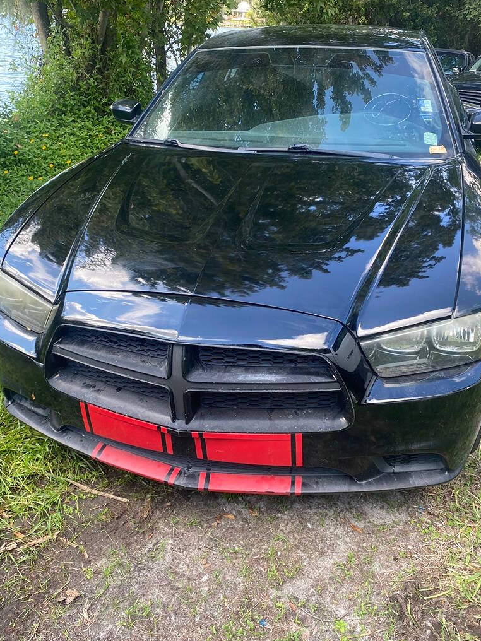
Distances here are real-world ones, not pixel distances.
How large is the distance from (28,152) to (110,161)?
10.5 feet

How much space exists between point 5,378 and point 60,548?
2.13ft

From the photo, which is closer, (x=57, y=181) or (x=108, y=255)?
(x=108, y=255)

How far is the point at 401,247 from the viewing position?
6.34 ft

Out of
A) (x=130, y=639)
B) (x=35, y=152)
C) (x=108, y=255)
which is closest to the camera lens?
(x=130, y=639)

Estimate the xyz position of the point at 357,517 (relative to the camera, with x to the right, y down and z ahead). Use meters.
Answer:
(0.42, 0.70, 2.08)

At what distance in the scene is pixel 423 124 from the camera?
8.91 feet

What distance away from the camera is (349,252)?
1.90m

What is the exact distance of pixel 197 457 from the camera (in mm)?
1853

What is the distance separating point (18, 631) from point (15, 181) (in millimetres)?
4250

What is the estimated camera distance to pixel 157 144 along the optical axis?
9.40 feet

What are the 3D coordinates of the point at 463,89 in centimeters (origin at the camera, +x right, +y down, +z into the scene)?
(280, -291, 727)

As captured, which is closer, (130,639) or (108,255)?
(130,639)

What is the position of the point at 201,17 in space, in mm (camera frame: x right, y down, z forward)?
(-438, -3413, 6432)

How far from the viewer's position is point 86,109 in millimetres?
6284

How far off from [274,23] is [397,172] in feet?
41.2

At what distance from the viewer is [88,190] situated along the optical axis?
2.43 meters

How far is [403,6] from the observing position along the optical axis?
13.7 metres

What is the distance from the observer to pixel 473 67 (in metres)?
8.09

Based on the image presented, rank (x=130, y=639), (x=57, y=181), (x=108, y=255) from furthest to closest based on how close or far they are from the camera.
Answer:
(x=57, y=181)
(x=108, y=255)
(x=130, y=639)

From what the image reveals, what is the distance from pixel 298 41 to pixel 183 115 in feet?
2.60

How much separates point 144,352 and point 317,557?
881 millimetres

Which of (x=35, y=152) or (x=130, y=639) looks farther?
(x=35, y=152)
